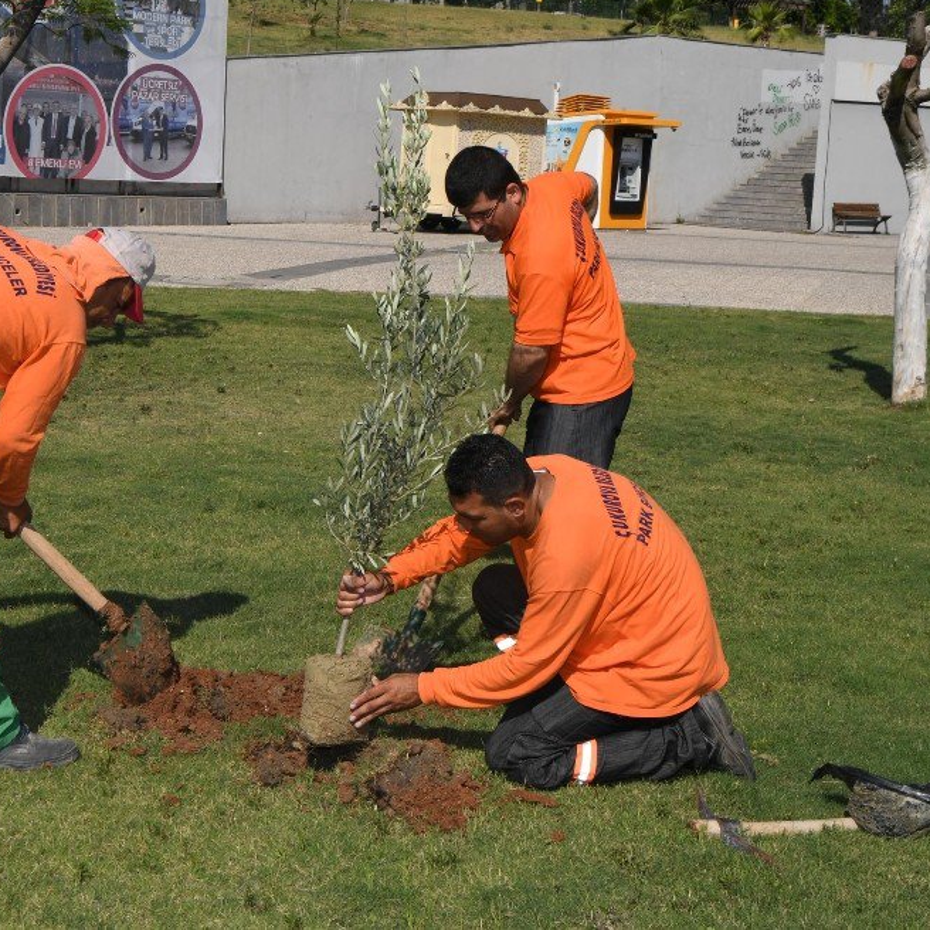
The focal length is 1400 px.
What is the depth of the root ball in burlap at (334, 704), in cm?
485.2
